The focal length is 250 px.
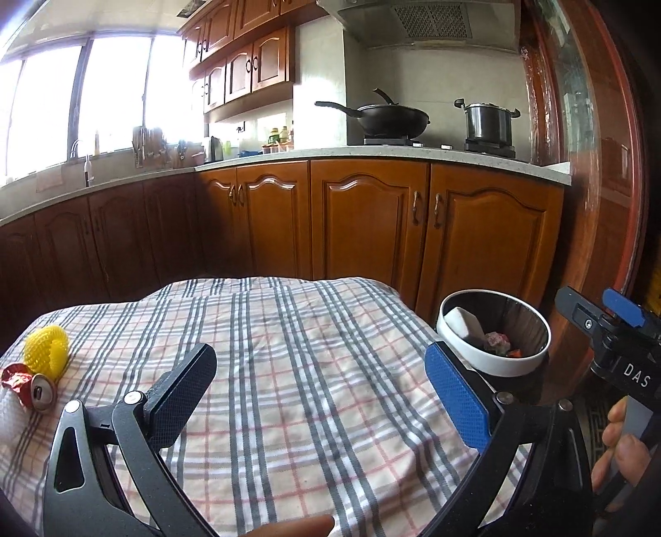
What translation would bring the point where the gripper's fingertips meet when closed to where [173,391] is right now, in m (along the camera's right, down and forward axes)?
(-0.050, 0.007, -0.059)

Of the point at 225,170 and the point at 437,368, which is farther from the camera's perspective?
the point at 225,170

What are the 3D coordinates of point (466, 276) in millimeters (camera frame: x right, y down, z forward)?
(486, 17, 734)

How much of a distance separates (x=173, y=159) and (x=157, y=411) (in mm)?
2003

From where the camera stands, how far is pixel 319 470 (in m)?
0.167

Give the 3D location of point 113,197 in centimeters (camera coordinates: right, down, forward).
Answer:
(-111.6, -40.3, 101.7)

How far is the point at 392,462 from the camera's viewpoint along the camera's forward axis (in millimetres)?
166

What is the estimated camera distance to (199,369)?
9.1 centimetres

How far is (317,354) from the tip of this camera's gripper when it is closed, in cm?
19.9

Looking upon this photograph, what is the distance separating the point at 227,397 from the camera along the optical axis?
0.801ft

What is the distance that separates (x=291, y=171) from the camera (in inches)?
38.86

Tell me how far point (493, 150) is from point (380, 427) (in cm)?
96.5

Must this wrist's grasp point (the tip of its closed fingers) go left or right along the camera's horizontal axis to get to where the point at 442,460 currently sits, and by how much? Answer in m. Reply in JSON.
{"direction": "right", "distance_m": 0.110}

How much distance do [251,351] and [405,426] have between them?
21.3 cm

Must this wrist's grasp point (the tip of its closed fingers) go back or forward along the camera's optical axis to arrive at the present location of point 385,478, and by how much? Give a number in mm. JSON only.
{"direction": "forward", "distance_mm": 22}

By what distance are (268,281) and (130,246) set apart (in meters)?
1.079

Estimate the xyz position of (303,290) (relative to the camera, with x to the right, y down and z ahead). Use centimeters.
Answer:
(-2.8, 3.6, 47.3)

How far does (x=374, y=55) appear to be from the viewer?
3.445 feet

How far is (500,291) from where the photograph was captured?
67.5cm

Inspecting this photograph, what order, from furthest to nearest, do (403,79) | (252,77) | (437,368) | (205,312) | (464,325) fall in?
(252,77) → (403,79) → (205,312) → (464,325) → (437,368)

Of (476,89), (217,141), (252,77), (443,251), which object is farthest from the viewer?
(217,141)

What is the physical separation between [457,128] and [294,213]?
939 millimetres

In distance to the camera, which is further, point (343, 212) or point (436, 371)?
point (343, 212)

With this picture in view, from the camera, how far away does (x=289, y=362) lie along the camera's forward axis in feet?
0.988

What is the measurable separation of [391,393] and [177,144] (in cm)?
202.8

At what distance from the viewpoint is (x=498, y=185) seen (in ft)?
1.904
